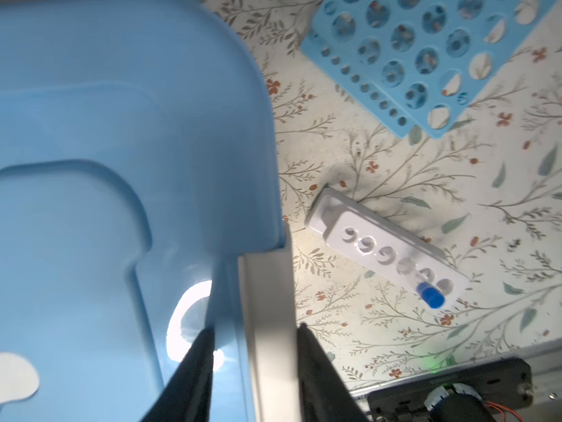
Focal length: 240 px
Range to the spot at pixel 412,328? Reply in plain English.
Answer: From the lens, the spot at pixel 412,328 is about 0.316m away.
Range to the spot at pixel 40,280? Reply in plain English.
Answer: From the lens, the spot at pixel 40,280 is about 0.080m away.
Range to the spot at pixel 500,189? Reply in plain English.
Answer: From the lens, the spot at pixel 500,189 is about 0.274m away.
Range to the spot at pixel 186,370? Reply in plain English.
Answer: From the lens, the spot at pixel 186,370 is about 0.068m away.
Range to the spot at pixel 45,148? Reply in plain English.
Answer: From the lens, the spot at pixel 45,148 is about 0.066m away.
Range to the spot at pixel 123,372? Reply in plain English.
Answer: From the lens, the spot at pixel 123,372 is about 0.097m away.
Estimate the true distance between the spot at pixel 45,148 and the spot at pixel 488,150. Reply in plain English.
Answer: The straight-line distance between the spot at pixel 45,148 and the spot at pixel 488,150 is 0.344m.
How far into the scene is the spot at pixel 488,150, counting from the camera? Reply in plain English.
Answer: The distance between the lens and the spot at pixel 488,150 is 0.261m.
